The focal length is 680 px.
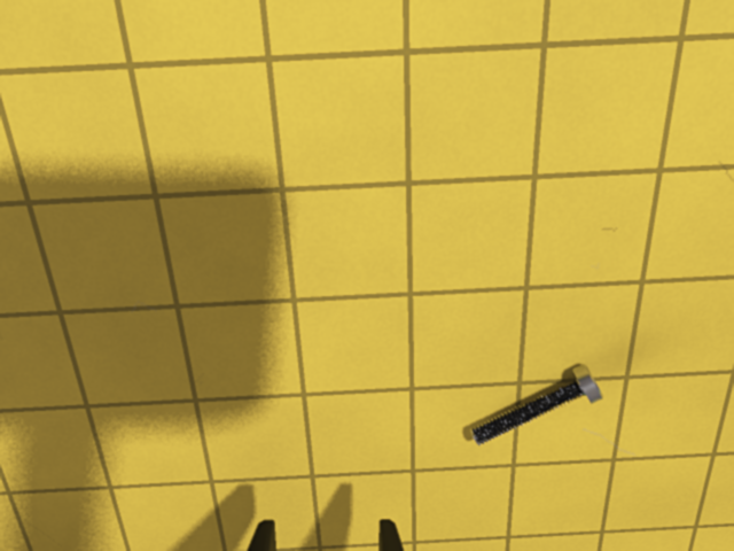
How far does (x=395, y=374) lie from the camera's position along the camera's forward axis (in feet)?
0.449

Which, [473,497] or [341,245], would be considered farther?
[473,497]

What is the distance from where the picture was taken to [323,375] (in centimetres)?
13.6

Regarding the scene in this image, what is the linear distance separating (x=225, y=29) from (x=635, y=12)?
0.064m

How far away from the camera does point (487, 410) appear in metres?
0.142

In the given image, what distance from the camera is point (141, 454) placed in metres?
0.144

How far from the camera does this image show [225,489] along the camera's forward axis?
0.149 meters

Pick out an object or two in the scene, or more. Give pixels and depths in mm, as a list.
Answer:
- bolt [539,406]: 135 mm

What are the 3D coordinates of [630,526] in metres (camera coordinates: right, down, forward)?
(0.061, 0.058, 0.158)

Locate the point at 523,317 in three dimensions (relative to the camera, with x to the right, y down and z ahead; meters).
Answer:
(0.030, 0.008, 0.132)

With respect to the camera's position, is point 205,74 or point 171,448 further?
point 171,448

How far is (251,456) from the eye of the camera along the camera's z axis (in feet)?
0.476

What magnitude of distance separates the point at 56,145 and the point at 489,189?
0.242ft

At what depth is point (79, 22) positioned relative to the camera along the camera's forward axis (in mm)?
105

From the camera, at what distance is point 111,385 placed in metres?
0.136

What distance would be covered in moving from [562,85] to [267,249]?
58 millimetres
